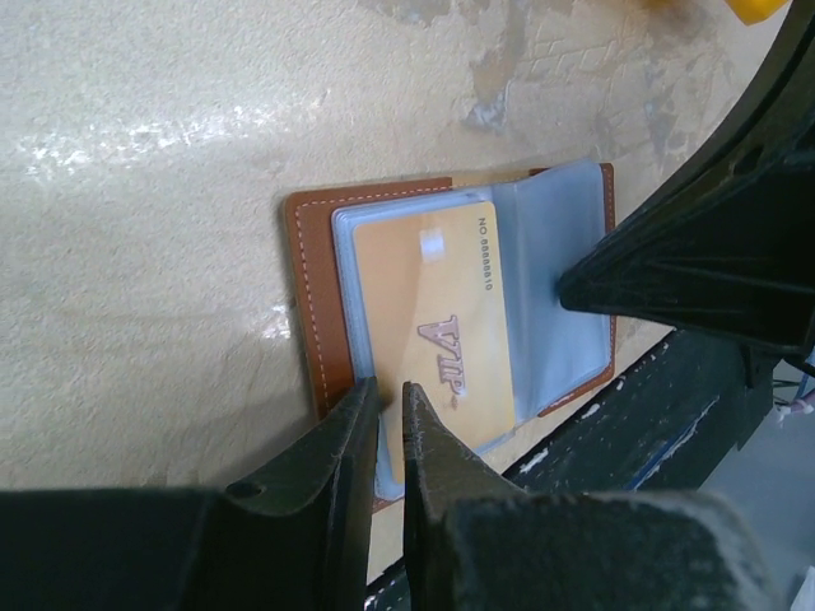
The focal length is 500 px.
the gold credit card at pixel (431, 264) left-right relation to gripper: Right
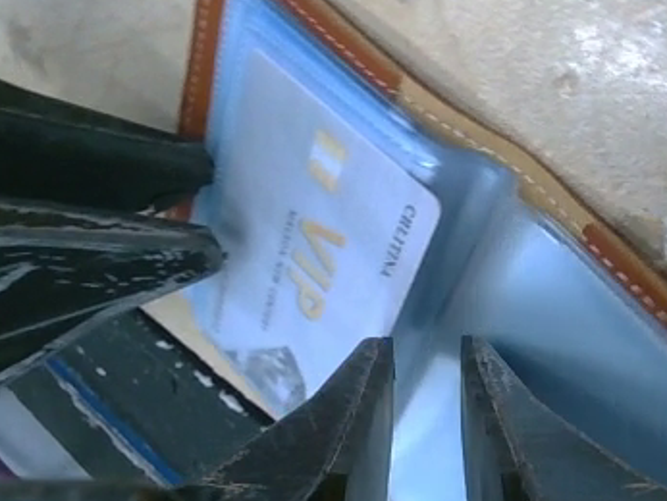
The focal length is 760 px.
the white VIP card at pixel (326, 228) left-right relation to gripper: Left
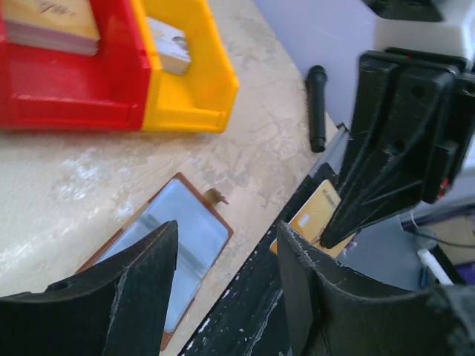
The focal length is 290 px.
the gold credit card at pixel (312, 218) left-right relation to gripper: Right
